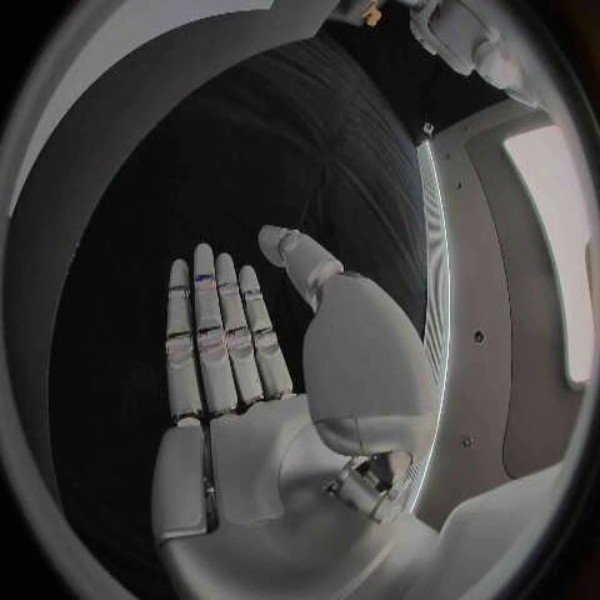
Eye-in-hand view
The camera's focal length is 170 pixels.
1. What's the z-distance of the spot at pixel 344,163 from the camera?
86.9 cm
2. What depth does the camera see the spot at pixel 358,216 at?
88.7 cm
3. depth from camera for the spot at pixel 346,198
84.8 cm
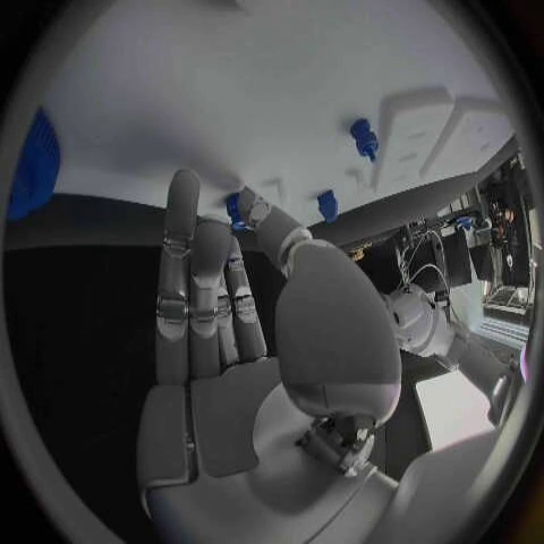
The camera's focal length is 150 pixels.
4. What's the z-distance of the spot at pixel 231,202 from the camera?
11.9 cm
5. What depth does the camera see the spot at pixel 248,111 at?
5.7 cm
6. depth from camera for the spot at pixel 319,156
9.6 cm
